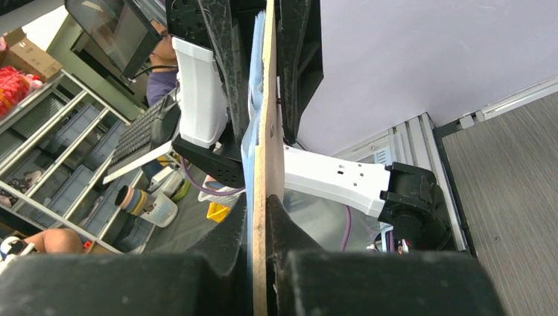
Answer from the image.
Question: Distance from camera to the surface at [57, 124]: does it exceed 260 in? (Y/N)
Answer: N

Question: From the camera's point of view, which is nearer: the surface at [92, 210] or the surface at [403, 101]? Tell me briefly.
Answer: Closer: the surface at [403, 101]

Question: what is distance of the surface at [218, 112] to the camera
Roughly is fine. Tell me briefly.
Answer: 17 in.

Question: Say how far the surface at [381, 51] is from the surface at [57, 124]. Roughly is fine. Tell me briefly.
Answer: approx 156 in

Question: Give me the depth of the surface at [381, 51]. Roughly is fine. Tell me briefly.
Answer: About 25 in.

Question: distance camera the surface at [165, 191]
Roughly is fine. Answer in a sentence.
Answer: It's roughly 145 in from the lens.

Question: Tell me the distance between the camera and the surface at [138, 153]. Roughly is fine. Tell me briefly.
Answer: Roughly 27 in from the viewpoint.

